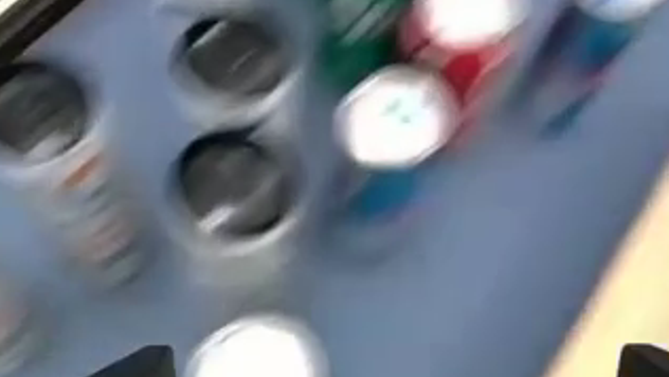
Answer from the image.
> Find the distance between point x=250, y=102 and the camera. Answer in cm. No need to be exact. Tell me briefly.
The camera is 31 cm from point x=250, y=102.
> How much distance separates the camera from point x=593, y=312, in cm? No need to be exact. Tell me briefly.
Around 40 cm.
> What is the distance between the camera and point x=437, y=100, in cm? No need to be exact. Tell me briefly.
Roughly 35 cm.
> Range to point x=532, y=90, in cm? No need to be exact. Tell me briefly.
It's about 49 cm away.
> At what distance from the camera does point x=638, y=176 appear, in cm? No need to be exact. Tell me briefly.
Depth: 50 cm.
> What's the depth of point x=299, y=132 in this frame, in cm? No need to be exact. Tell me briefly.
The camera is 48 cm from point x=299, y=132.
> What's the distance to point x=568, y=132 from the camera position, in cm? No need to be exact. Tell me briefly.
Maybe 51 cm.
